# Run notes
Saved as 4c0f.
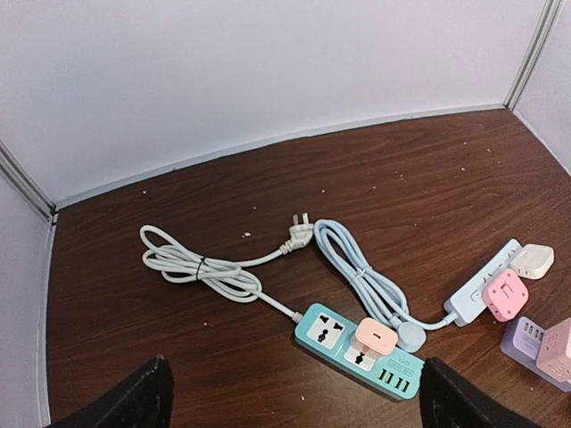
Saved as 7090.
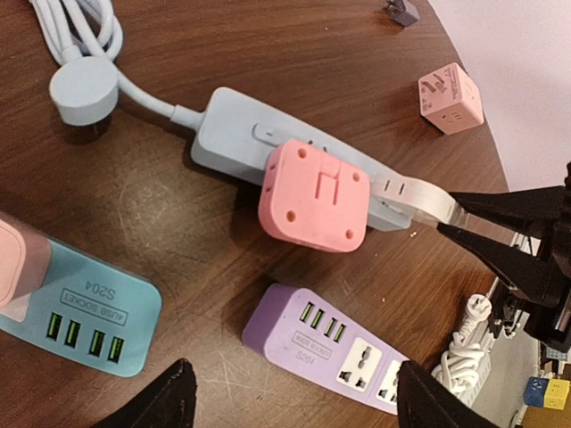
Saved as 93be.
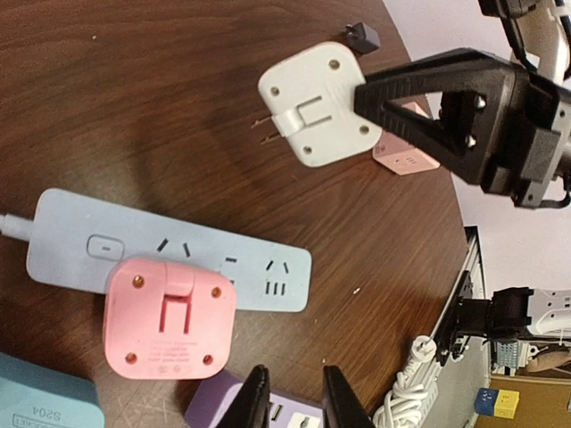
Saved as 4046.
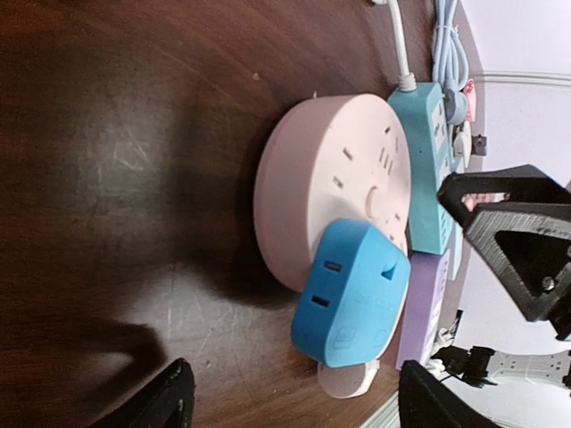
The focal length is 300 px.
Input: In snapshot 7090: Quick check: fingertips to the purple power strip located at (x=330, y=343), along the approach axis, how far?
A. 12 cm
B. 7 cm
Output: B
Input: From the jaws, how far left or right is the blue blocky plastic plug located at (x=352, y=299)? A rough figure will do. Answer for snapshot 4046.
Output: 2 cm right
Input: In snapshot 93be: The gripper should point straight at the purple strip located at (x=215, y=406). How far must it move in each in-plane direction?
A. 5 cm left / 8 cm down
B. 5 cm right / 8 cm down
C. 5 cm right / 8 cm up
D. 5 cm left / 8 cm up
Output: A
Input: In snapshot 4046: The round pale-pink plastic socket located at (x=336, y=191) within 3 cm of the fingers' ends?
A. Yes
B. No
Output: B
